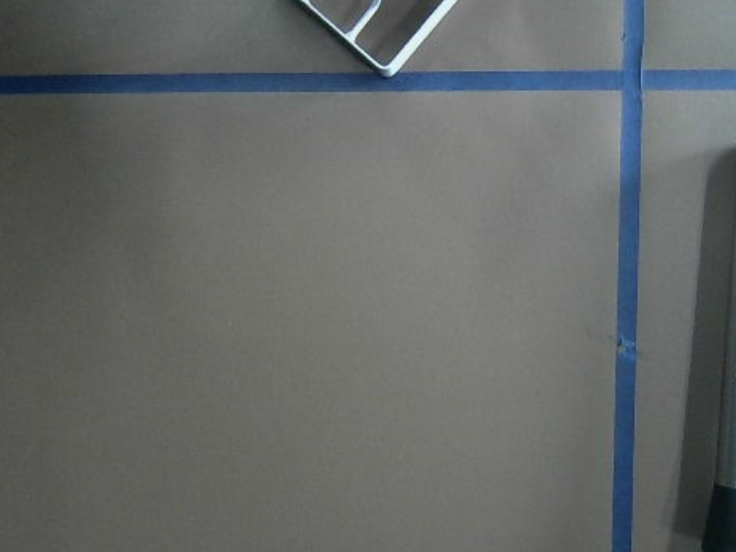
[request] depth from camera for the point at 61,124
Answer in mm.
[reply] 410 mm
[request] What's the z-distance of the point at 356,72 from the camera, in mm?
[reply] 388 mm
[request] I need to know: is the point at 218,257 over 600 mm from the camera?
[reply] nope
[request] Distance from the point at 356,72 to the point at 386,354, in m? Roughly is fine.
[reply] 0.15 m
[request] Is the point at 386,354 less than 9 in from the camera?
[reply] nope
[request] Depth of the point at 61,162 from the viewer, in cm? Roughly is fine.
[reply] 41 cm
